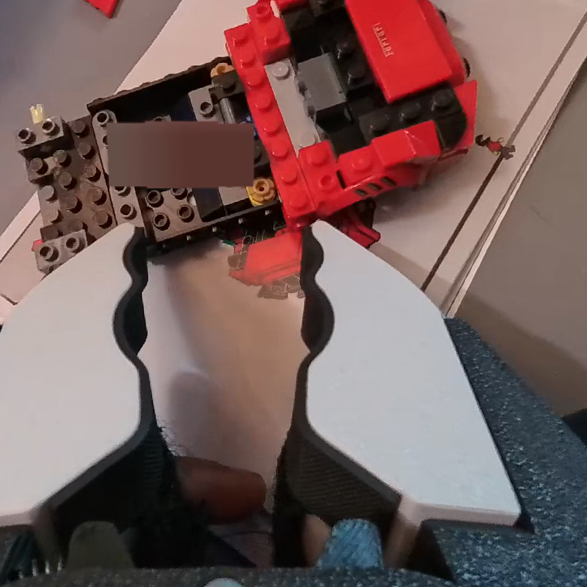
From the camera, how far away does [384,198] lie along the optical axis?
15.4 cm

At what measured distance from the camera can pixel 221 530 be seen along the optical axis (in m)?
0.134

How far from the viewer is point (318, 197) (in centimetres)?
13.2

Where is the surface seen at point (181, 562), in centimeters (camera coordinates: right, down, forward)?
(-3.0, 6.8, 13.0)

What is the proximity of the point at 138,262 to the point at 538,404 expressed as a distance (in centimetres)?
8.5

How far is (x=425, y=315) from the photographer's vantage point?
98 millimetres

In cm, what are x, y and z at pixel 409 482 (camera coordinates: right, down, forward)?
(1.4, 2.4, 7.0)

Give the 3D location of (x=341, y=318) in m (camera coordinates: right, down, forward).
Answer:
(0.008, 0.004, 0.095)

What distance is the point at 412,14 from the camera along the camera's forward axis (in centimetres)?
12.9

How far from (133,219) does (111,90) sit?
5.7cm

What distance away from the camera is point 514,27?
0.542ft

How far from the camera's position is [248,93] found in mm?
145

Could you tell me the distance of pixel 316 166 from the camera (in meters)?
0.131

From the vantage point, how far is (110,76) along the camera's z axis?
169 mm
